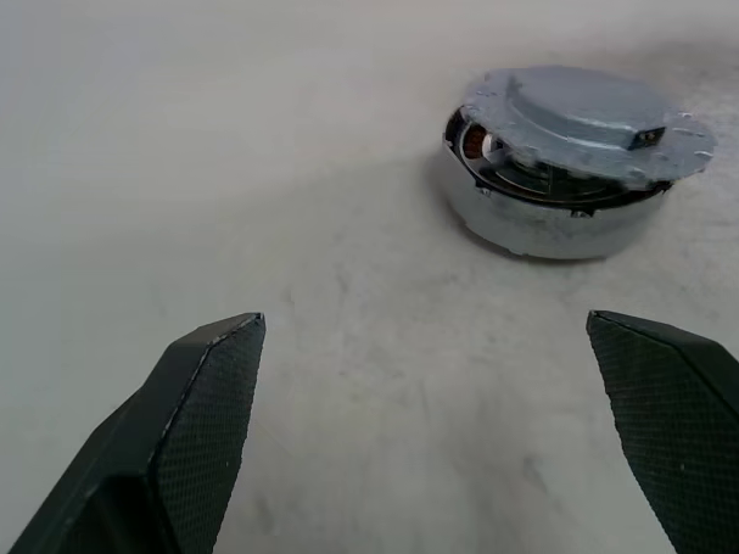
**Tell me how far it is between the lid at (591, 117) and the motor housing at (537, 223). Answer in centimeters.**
My estimate is 4.0 centimeters.

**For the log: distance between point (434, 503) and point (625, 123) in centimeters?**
Somewhere around 13.6 centimeters.

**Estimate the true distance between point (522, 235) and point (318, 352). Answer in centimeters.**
approx 8.5 centimeters

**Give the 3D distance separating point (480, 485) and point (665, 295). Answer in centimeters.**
Roughly 10.0 centimeters in a straight line.

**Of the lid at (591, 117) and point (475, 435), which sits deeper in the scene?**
The lid at (591, 117).

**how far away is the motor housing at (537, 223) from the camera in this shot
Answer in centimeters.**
I'd estimate 17.1 centimeters.

